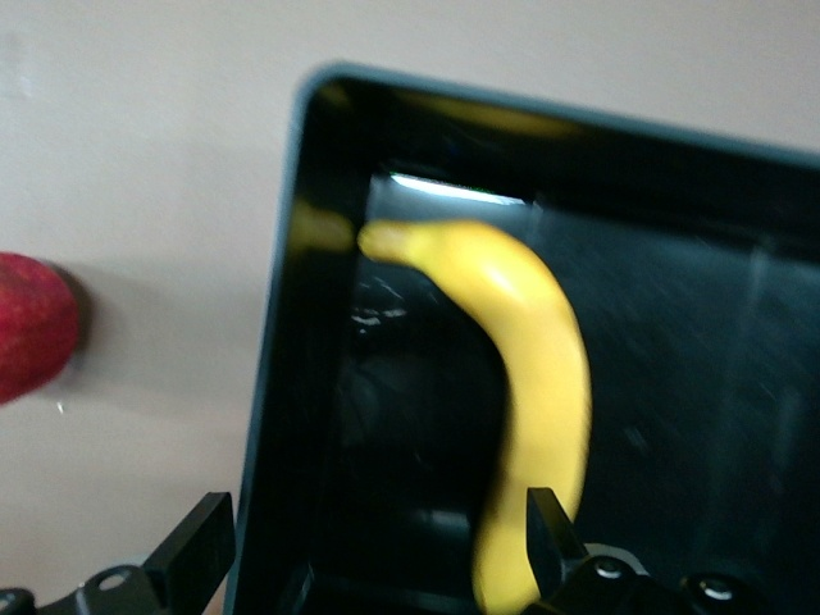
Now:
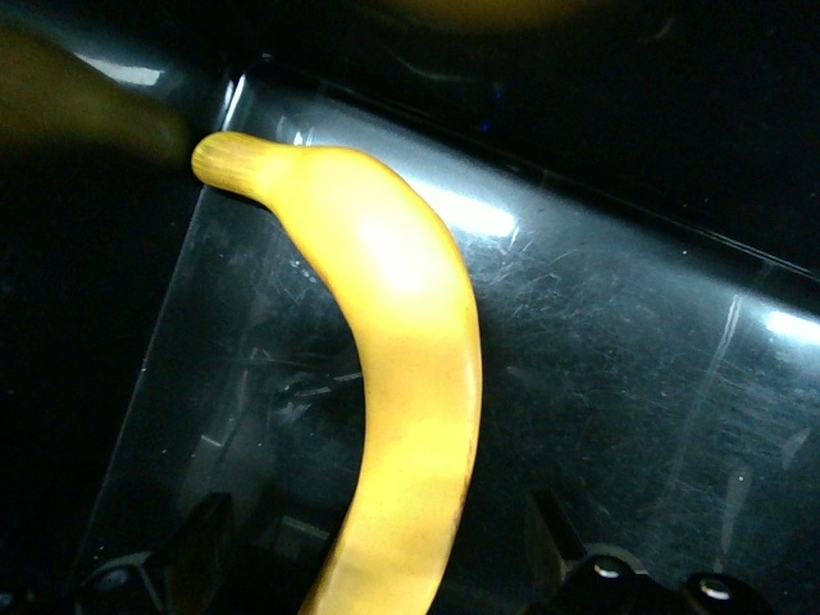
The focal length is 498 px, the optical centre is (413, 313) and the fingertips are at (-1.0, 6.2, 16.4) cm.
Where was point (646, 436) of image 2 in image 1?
[700, 371]
